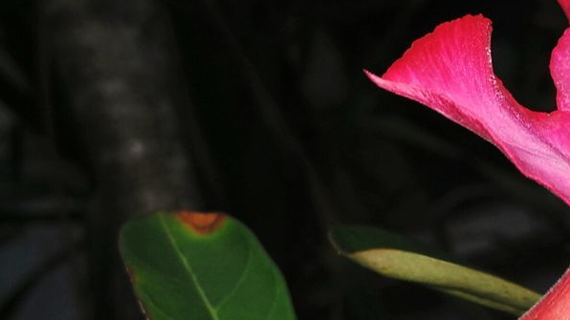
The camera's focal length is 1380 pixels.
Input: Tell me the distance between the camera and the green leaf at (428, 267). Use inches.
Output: 5.1
